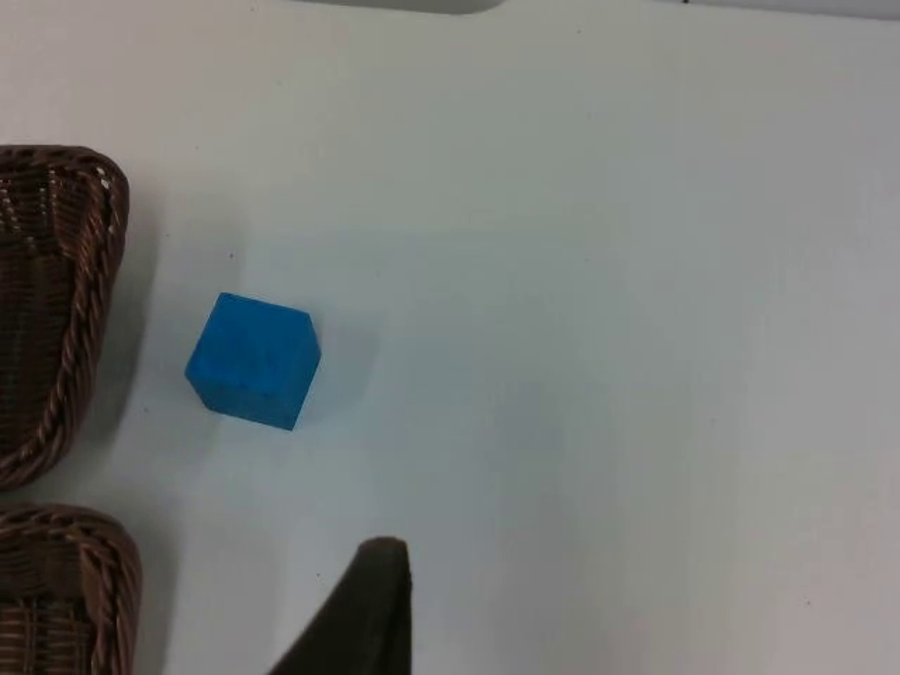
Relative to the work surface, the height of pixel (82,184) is 0.06 metres.
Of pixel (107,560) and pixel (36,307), pixel (36,307) is lower.
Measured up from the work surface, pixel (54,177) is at 0.06 metres.
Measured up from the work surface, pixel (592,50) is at 0.00 metres.
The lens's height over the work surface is 0.43 metres.
